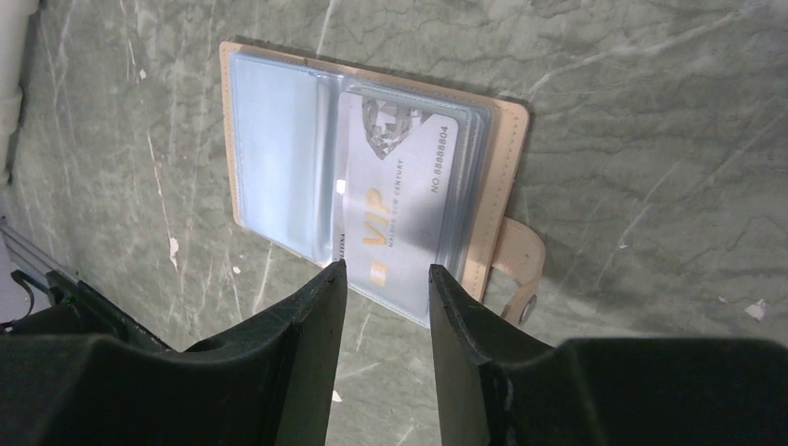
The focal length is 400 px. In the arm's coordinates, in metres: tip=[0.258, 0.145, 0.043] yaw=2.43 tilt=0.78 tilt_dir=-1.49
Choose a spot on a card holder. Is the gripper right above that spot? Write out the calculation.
Card holder: at (373, 155)
Where the gripper would land: (416, 252)
Error right in the image: about -0.020 m
Error up in the image: about 0.038 m
Image right, in the arm's axes = (cos(yaw), sin(yaw)) = (cos(2.43), sin(2.43)) = (-0.757, 0.653)
Image up, in the arm's axes = (-sin(yaw), cos(yaw)) = (-0.653, -0.757)
Move = error right * image right + error up * image up = -0.020 * (-0.757, 0.653) + 0.038 * (-0.653, -0.757) = (-0.010, -0.042) m
Target = tip + move = (0.258, 0.145) + (-0.010, -0.042) = (0.248, 0.103) m
Distance to move = sqrt((-0.010)^2 + (-0.042)^2) = 0.043 m
Lined up (within 0.02 m)? 0.043 >= 0.02, so no
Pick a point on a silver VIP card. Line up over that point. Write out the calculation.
Silver VIP card: at (398, 138)
Where the gripper would land: (416, 252)
Error right in the image: about -0.008 m
Error up in the image: about 0.046 m
Image right, in the arm's axes = (cos(yaw), sin(yaw)) = (cos(2.43), sin(2.43)) = (-0.757, 0.653)
Image up, in the arm's axes = (-sin(yaw), cos(yaw)) = (-0.653, -0.757)
Move = error right * image right + error up * image up = -0.008 * (-0.757, 0.653) + 0.046 * (-0.653, -0.757) = (-0.024, -0.040) m
Target = tip + move = (0.258, 0.145) + (-0.024, -0.040) = (0.234, 0.105) m
Distance to move = sqrt((-0.024)^2 + (-0.040)^2) = 0.047 m
Lined up already (within 0.02 m)? 0.047 >= 0.02, so no
